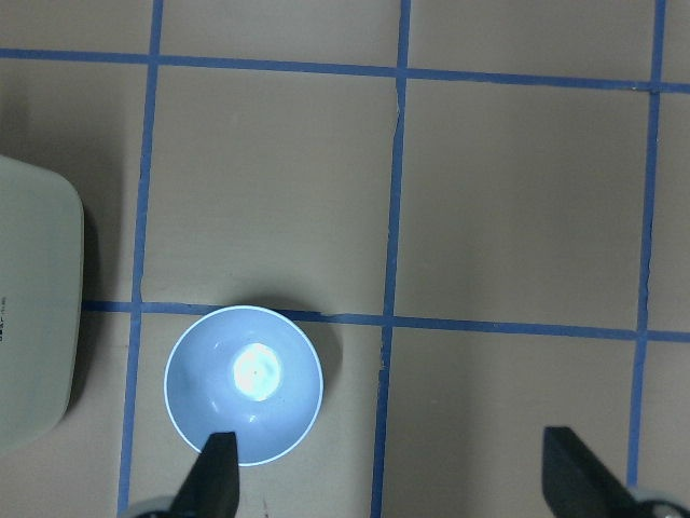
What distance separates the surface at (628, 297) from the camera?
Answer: 18.6 in
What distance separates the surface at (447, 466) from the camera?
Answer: 18.6 in
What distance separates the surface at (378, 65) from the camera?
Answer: 18.9 in
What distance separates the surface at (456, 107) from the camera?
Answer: 18.8 in
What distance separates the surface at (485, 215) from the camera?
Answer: 18.7 in
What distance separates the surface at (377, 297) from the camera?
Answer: 18.7 in
